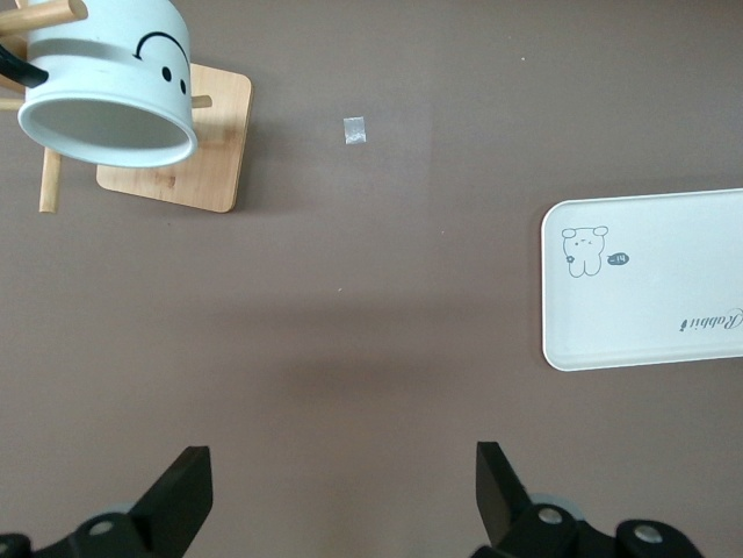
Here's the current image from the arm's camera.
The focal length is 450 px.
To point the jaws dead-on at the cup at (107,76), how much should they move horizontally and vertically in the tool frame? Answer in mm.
left: 135 mm, up: 167 mm
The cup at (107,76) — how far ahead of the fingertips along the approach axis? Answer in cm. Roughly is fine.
9 cm
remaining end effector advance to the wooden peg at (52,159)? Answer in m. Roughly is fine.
0.15 m
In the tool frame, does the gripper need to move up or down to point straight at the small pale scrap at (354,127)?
up
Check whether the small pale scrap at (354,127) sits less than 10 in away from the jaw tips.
no
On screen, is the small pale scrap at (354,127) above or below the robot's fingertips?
above
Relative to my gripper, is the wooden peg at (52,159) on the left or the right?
left
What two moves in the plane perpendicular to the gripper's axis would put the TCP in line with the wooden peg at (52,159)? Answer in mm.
left: 207 mm, up: 133 mm
